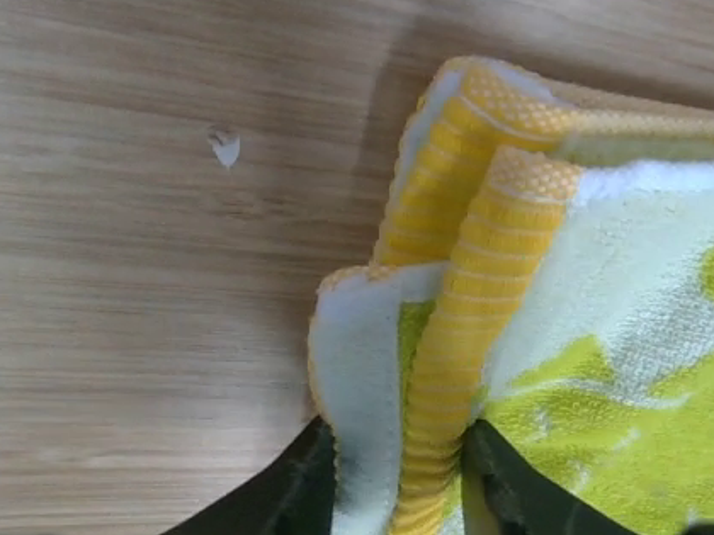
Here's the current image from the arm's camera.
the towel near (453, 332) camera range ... 4.6 in
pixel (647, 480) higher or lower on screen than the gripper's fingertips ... lower
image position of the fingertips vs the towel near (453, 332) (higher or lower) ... lower
